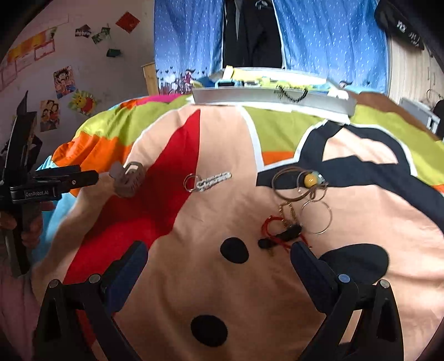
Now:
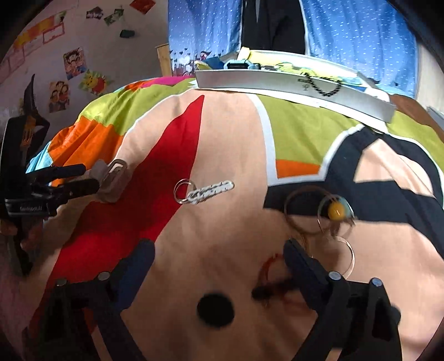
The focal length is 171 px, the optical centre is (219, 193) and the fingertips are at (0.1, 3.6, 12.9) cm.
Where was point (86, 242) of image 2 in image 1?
[110, 229]
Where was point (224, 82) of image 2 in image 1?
[215, 98]
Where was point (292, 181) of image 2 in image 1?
[275, 166]
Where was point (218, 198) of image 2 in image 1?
[220, 184]
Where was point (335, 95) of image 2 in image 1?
[303, 100]
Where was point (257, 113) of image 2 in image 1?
[244, 120]
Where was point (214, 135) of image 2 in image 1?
[212, 140]
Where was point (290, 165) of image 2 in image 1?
[273, 154]
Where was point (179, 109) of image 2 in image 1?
[180, 121]
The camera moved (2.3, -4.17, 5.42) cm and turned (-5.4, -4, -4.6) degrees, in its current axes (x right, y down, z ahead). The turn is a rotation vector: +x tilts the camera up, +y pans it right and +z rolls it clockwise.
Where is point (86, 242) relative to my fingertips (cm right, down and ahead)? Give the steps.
Match in image 1: (110, 229)
Lens distortion: too large to triangulate
Estimated depth ~ 14.2 cm
Right of the camera ~ -14.8 cm
Down from the camera ~ 5.5 cm
Offset = (right, down, depth) - fingertips = (-14.8, 5.5, 14.2) - (0.1, 3.6, 12.9) = (-14.9, 1.9, 1.3) cm
Would the fingertips close on that exact spot? no
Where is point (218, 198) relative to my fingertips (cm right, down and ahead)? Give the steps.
Match in image 1: (220, 184)
Lens distortion: small
Corrected for the turn = (220, 184) rotated by (5.4, 4, 4.6) degrees = (233, 168)
Parallax in y = 168 - 198 = -30 px
Pixels from centre = 168 - 193 = -25 px
Depth = (focal length * move down - pixels from centre * move ahead) / parallax = (171 * (-4.17) - (-25) * 5.42) / (-30) = (-713.07 - (-135.5)) / (-30) = -577.57 / (-30) = 19.3 cm
Right of the camera = (x - centre x) * depth / focal length = (218 - 219) * 19.3 / 171 = -0.1 cm
Down from the camera = (y - centre y) * depth / focal length = (198 - 193) * 19.3 / 171 = 0.6 cm
Offset = (right, down, depth) - fingertips = (-0.1, 0.6, 19.3) - (0.1, 3.6, 12.9) = (-0.2, -3.0, 6.4) cm
Would the fingertips close on that exact spot? no
